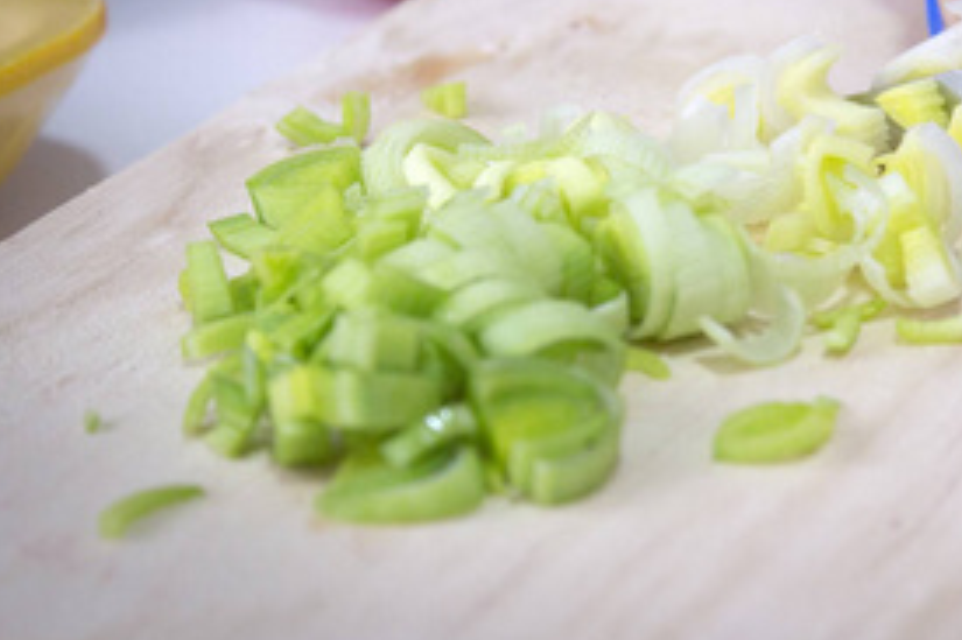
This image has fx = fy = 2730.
(1) Can u tell how long the chopped green onion piece at pixel (774, 431) is
Tell me briefly.
Solution: Taking its longest dimension, the chopped green onion piece at pixel (774, 431) measures about 0.7 inches.
(2) How wide is the chopped green onion piece at pixel (774, 431), so I know how far to open the claw? Tell me briefly.
Solution: For the chopped green onion piece at pixel (774, 431), the width is 0.4 inches.
